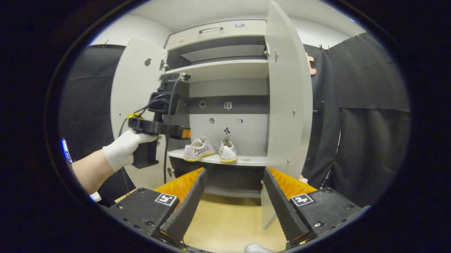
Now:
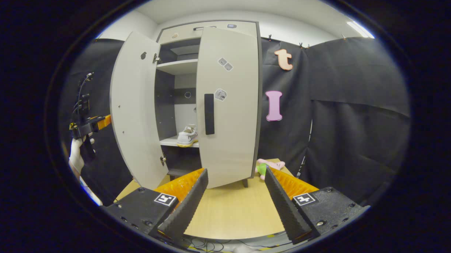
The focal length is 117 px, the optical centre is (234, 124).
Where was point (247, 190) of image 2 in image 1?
[260, 208]
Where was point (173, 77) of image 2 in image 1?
[188, 85]
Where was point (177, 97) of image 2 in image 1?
[191, 106]
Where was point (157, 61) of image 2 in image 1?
[165, 68]
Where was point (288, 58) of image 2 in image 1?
[310, 61]
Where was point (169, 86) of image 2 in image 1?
[182, 95]
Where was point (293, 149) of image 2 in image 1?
[318, 163]
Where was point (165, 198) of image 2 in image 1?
on the gripper
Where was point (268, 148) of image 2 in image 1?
hidden
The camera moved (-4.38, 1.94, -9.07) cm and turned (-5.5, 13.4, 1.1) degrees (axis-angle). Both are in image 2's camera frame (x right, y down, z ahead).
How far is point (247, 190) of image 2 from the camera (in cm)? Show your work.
Match in image 1: (260, 208)
Lens distortion: too large to triangulate
Depth ~ 58.3 cm
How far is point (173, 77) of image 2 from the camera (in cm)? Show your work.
Match in image 1: (188, 85)
Lens distortion: too large to triangulate
Depth ~ 66.5 cm
